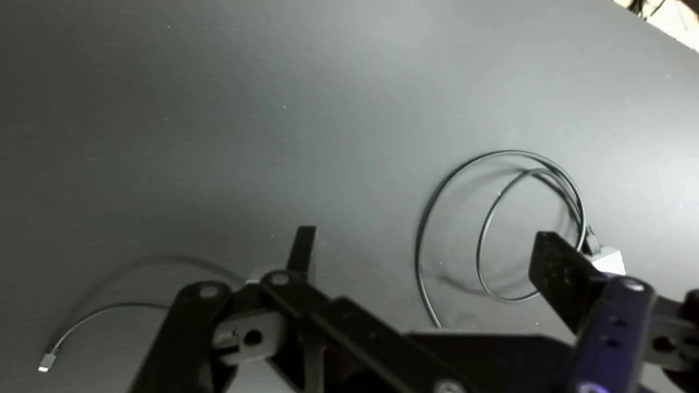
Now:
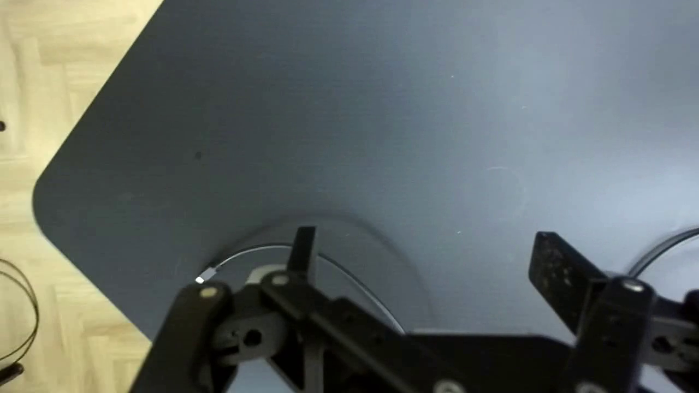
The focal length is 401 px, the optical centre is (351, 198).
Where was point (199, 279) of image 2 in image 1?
[45, 365]
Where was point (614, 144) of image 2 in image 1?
[371, 116]
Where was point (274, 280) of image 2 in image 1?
on the gripper
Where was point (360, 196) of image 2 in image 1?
[171, 232]
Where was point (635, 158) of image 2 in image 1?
[391, 122]
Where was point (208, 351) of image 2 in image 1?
on the gripper
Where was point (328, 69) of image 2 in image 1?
[88, 123]
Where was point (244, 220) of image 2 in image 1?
[68, 293]
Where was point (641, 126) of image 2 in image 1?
[386, 94]
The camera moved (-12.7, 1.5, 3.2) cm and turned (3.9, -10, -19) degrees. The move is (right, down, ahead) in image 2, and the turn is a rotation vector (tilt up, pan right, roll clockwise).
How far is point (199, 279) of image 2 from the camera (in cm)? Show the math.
Same point in image 1: (45, 365)
Lens distortion: small
Without the rotation = (45, 365) rotated by (-3.9, 10, 19) degrees = (101, 287)
Parallax in x = 101 - 199 = -98 px
Pixels from centre = 101 - 351 = -250 px
Depth = (focal length * move right - pixels from centre * move ahead) / parallax = (401 * (-12.7) - (-250) * 3.2) / (-98) = (-5092.7 - (-800)) / (-98) = -4292.7 / (-98) = 43.8 cm
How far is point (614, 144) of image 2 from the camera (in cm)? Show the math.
Same point in image 1: (371, 116)
Lens distortion: small
Without the rotation = (371, 116) rotated by (-3.9, 10, 19) degrees = (463, 164)
Parallax in x = 463 - 614 = -151 px
Pixels from centre = 463 - 351 = 112 px
Depth = (focal length * move right - pixels from centre * move ahead) / parallax = (401 * (-12.7) - 112 * 3.2) / (-151) = (-5092.7 - 358.4) / (-151) = -5451.1 / (-151) = 36.1 cm
